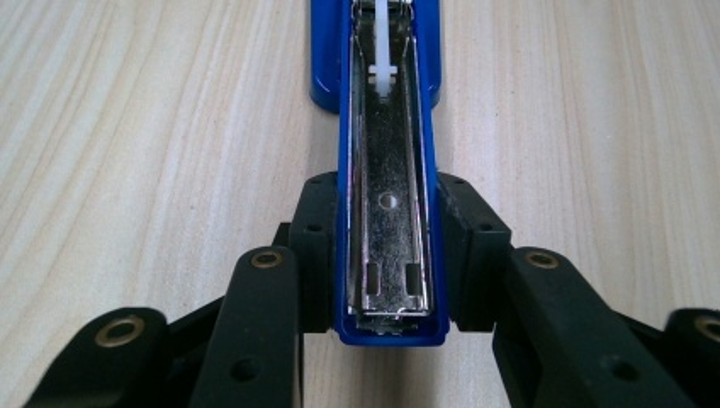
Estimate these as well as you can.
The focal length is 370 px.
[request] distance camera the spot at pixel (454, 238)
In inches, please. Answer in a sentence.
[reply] The spot at pixel (454, 238) is at a depth of 3.2 in.
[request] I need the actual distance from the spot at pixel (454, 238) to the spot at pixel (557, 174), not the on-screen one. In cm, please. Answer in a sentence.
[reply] The distance of the spot at pixel (454, 238) from the spot at pixel (557, 174) is about 7.7 cm.
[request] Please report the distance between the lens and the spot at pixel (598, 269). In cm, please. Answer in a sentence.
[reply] The distance between the lens and the spot at pixel (598, 269) is 12.3 cm.
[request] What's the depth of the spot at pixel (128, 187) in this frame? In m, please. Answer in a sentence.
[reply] The distance from the camera to the spot at pixel (128, 187) is 0.130 m.
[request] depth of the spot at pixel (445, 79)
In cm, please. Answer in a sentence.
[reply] The distance between the lens and the spot at pixel (445, 79) is 14.9 cm.
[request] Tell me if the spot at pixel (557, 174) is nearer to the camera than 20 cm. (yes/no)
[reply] yes
